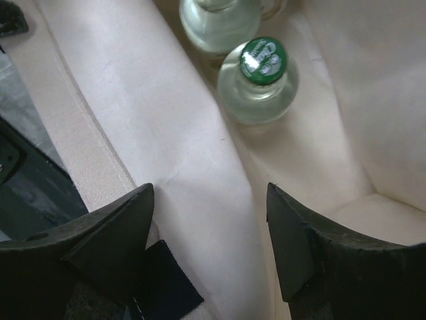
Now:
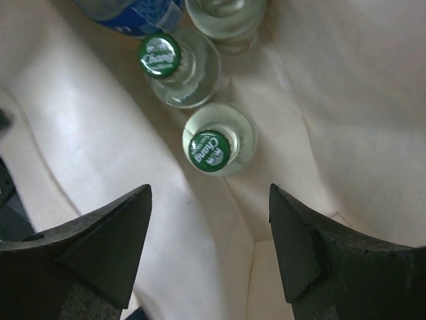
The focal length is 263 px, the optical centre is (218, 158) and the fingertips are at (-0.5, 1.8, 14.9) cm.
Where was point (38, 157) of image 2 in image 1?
[64, 70]
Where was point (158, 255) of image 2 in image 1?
[186, 192]
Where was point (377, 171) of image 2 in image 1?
out of view
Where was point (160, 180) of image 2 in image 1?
[194, 112]
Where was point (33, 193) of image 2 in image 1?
[55, 109]
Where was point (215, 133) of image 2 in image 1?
[272, 38]
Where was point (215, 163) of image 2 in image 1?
[272, 72]
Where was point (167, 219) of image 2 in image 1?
[197, 155]
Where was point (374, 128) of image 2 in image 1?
out of view
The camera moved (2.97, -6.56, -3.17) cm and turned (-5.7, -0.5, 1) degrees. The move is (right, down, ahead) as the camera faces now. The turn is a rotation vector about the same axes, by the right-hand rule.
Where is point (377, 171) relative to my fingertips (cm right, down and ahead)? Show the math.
Same point in image 1: out of view, so can't triangulate
Estimated depth ≈ 19.6 cm
Right of the camera ≈ 12.0 cm
Down from the camera ≈ 0.9 cm
Offset = (right, down, depth) − fingertips = (12.0, 0.9, 19.6) − (-0.5, 1.8, 14.9) = (12.5, -0.9, 4.7) cm
Would closing now pinch that exact spot? no
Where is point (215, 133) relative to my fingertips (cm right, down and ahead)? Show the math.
Same point in image 1: (272, 38)
Lens distortion: small
With the camera's turn undone = (272, 38) rotated by (5.7, 0.5, -1) degrees = (275, 3)
Disparity in y = 3 − 133 = -130 px
Pixels from centre = 3 − 158 = -155 px
Depth = (focal length × move down − pixels from centre × move ahead) ÷ disparity = (263 × (-6.56) − (-155) × (-3.17)) ÷ (-130) = (-1725.28 − 491.35) ÷ (-130) = -2216.63 ÷ (-130) = 17.1 cm
Right of the camera = (x − centre x) × depth ÷ focal length = (215 − 218) × 17.1 ÷ 263 = -0.2 cm
Down from the camera = (y − centre y) × depth ÷ focal length = (133 − 158) × 17.1 ÷ 263 = -1.6 cm
Offset = (right, down, depth) − fingertips = (-0.2, -1.6, 17.1) − (-0.5, 1.8, 14.9) = (0.3, -3.4, 2.2) cm
Would closing now pinch that exact spot? no
